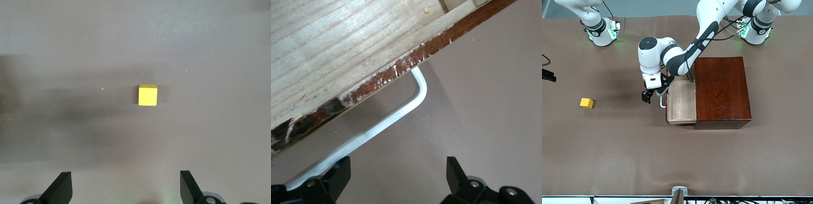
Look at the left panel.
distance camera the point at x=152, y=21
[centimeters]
roughly 48.3 centimeters

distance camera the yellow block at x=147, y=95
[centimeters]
roughly 49.6 centimeters

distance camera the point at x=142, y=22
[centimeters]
roughly 48.3 centimeters

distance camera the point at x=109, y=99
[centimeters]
roughly 54.8 centimeters

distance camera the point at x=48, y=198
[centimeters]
roughly 11.3 centimeters

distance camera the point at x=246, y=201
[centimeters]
roughly 64.1 centimeters

